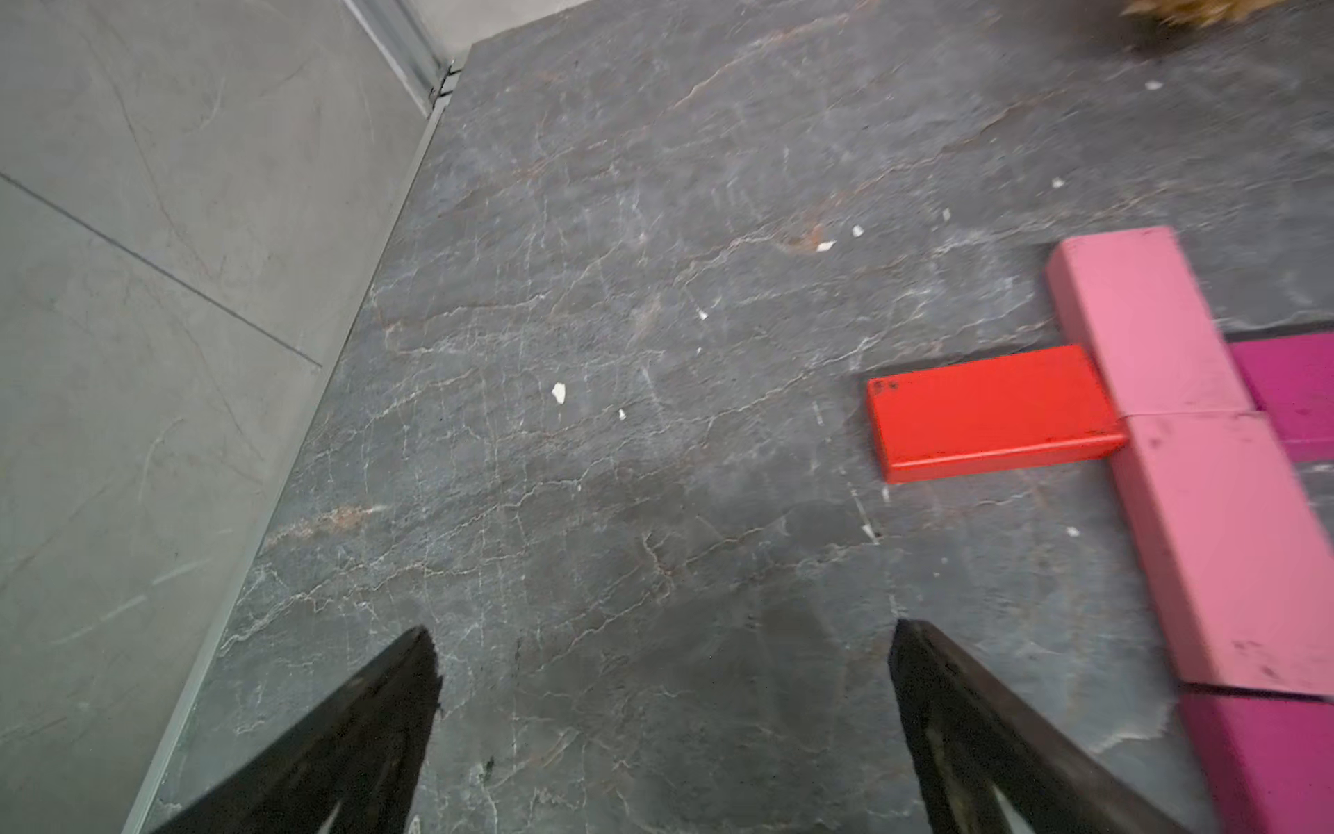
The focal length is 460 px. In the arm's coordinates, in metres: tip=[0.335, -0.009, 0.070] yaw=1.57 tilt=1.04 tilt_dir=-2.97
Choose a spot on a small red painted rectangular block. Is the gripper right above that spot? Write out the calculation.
Small red painted rectangular block: at (1011, 412)
Spot straight below the gripper: (718, 675)
Offset right in the picture ≈ 0.095 m
Offset up in the picture ≈ 0.061 m
Picture right, in the arm's axes = (cos(yaw), sin(yaw)) = (cos(1.57), sin(1.57)) = (0.001, 1.000)
Picture up, in the arm's axes = (-sin(yaw), cos(yaw)) = (-1.000, 0.001)
Move = offset right × picture right + offset up × picture up = 0.095 × (0.001, 1.000) + 0.061 × (-1.000, 0.001) = (-0.061, 0.095) m
Target = tip + move = (0.335, -0.009) + (-0.061, 0.095) = (0.274, 0.086) m
Length of the move = √((-0.061)² + 0.095²) = 0.113 m
Lined up (within 0.02 m)? 0.113 ≥ 0.02, so no
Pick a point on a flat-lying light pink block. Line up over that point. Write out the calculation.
Flat-lying light pink block: at (1132, 308)
Spot straight below the gripper: (718, 675)
Offset right in the picture ≈ 0.136 m
Offset up in the picture ≈ 0.088 m
Picture right, in the arm's axes = (cos(yaw), sin(yaw)) = (cos(1.57), sin(1.57)) = (0.001, 1.000)
Picture up, in the arm's axes = (-sin(yaw), cos(yaw)) = (-1.000, 0.001)
Move = offset right × picture right + offset up × picture up = 0.136 × (0.001, 1.000) + 0.088 × (-1.000, 0.001) = (-0.088, 0.136) m
Target = tip + move = (0.335, -0.009) + (-0.088, 0.136) = (0.247, 0.127) m
Length of the move = √((-0.088)² + 0.136²) = 0.162 m
Lined up already (within 0.02 m)? 0.162 ≥ 0.02, so no
